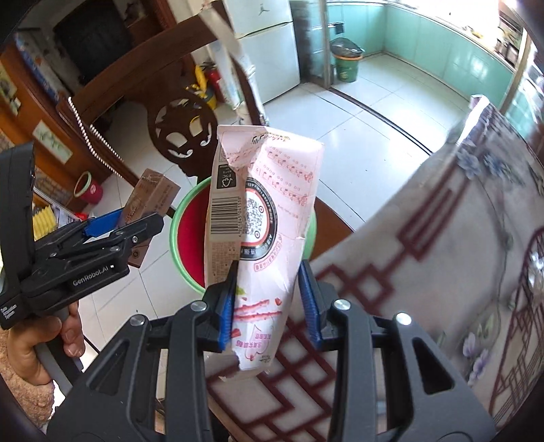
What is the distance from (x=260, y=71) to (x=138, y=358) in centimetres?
161.1

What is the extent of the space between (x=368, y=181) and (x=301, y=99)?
0.877m

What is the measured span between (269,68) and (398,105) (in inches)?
41.82

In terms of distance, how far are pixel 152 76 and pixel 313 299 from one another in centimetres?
47.8

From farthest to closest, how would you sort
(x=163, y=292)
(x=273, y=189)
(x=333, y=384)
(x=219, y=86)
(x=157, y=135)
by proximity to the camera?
(x=219, y=86)
(x=163, y=292)
(x=157, y=135)
(x=333, y=384)
(x=273, y=189)

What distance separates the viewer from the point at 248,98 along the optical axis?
459 millimetres

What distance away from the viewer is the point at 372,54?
67.40 inches

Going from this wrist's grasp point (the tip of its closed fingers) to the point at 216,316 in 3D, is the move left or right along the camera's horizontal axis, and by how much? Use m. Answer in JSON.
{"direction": "left", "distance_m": 0.023}

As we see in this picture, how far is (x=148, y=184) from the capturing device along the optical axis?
0.173m

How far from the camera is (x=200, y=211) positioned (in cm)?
39.9

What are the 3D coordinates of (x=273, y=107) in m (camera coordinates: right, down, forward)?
(0.021, -0.813, 1.467)

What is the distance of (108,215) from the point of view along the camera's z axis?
171 millimetres

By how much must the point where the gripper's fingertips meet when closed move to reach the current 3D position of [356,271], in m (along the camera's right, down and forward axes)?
(0.087, 0.024, 0.067)

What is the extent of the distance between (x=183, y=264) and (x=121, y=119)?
9.355 ft

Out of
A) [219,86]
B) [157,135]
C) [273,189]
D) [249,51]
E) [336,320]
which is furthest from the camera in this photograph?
[219,86]

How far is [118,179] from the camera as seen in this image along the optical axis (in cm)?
150.6

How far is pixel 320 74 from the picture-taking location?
144.6cm

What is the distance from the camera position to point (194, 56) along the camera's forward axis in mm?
1316

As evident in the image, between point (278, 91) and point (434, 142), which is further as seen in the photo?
point (278, 91)

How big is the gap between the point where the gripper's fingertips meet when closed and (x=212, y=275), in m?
0.039

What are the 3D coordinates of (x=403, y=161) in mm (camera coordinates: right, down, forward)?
(815, -316, 1068)

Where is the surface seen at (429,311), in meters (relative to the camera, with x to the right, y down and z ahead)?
(0.171, 0.106, 0.158)

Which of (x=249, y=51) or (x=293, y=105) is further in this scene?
(x=293, y=105)

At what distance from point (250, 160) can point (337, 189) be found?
1033 millimetres

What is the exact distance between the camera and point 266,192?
0.106m

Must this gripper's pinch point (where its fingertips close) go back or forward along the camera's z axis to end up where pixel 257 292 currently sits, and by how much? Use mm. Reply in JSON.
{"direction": "back", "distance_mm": 33}

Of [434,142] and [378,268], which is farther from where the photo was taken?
[434,142]
